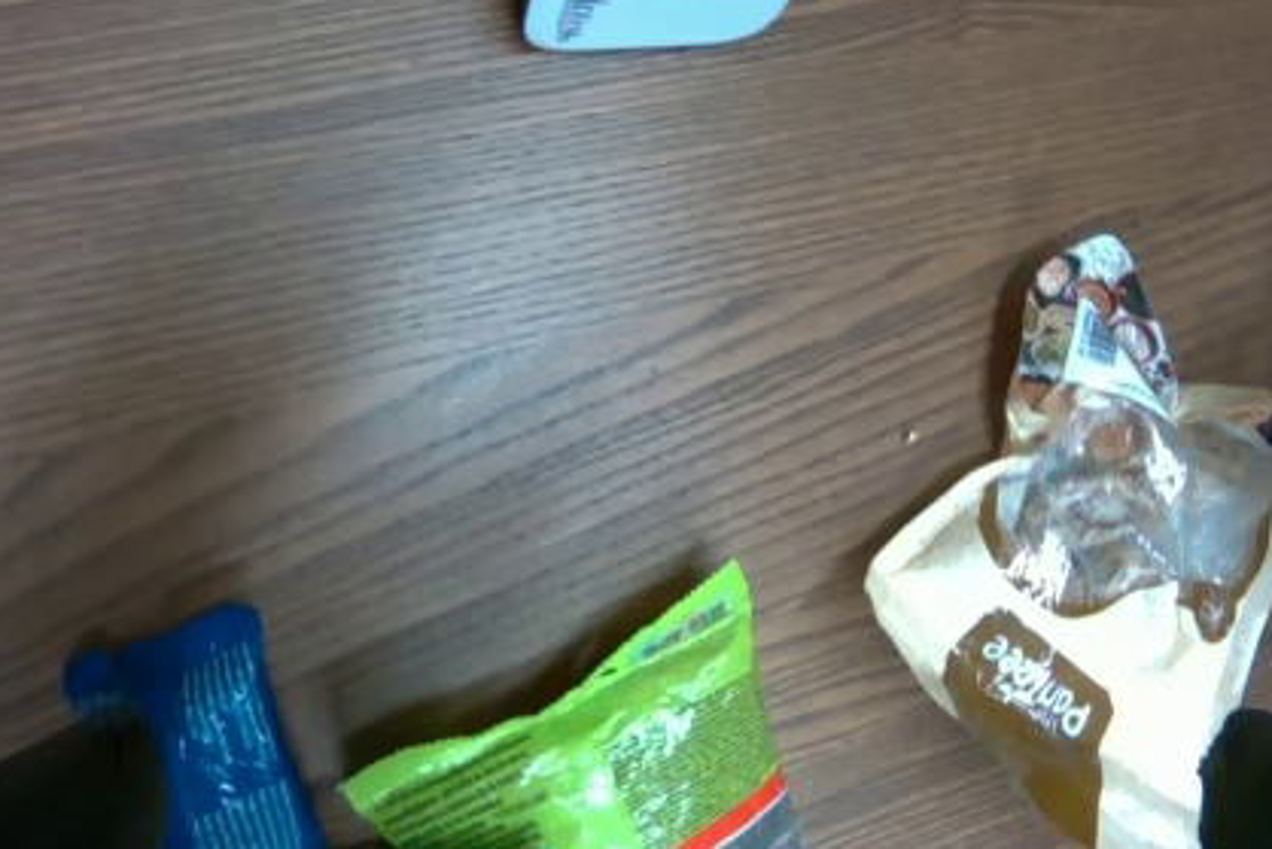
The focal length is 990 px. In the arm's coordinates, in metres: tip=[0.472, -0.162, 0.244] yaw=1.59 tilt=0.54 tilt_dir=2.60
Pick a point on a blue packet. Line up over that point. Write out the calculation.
Blue packet: pixel (184, 674)
Spot straight below the gripper: (447, 506)
Offset right in the picture ~ -0.078 m
Offset up in the picture ~ -0.046 m
Picture right, in the arm's axes = (cos(yaw), sin(yaw)) = (cos(1.59), sin(1.59)) = (-0.019, 1.000)
Picture up, in the arm's axes = (-sin(yaw), cos(yaw)) = (-1.000, -0.019)
Move = offset right * picture right + offset up * picture up = -0.078 * (-0.019, 1.000) + (-0.046) * (-1.000, -0.019) = (0.047, -0.077) m
Goal = tip + move = (0.472, -0.162) + (0.047, -0.077) = (0.519, -0.239) m
Length of the move = sqrt(0.047**2 + (-0.077)**2) = 0.090 m
Already lined up (within 0.02 m)? 0.090 >= 0.02, so no
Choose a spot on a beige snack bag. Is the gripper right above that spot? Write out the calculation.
Beige snack bag: pixel (1075, 582)
Spot straight below the gripper: (447, 506)
Offset right in the picture ~ 0.228 m
Offset up in the picture ~ -0.030 m
Picture right, in the arm's axes = (cos(yaw), sin(yaw)) = (cos(1.59), sin(1.59)) = (-0.019, 1.000)
Picture up, in the arm's axes = (-sin(yaw), cos(yaw)) = (-1.000, -0.019)
Move = offset right * picture right + offset up * picture up = 0.228 * (-0.019, 1.000) + (-0.030) * (-1.000, -0.019) = (0.026, 0.229) m
Goal = tip + move = (0.472, -0.162) + (0.026, 0.229) = (0.498, 0.067) m
Length of the move = sqrt(0.026**2 + 0.229**2) = 0.230 m
Lined up (within 0.02 m)? 0.230 >= 0.02, so no
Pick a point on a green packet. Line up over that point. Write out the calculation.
Green packet: pixel (628, 780)
Spot straight below the gripper: (447, 506)
Offset right in the picture ~ 0.055 m
Offset up in the picture ~ -0.086 m
Picture right, in the arm's axes = (cos(yaw), sin(yaw)) = (cos(1.59), sin(1.59)) = (-0.019, 1.000)
Picture up, in the arm's axes = (-sin(yaw), cos(yaw)) = (-1.000, -0.019)
Move = offset right * picture right + offset up * picture up = 0.055 * (-0.019, 1.000) + (-0.086) * (-1.000, -0.019) = (0.085, 0.057) m
Goal = tip + move = (0.472, -0.162) + (0.085, 0.057) = (0.557, -0.105) m
Length of the move = sqrt(0.085**2 + 0.057**2) = 0.102 m
Already lined up (within 0.02 m)? 0.102 >= 0.02, so no
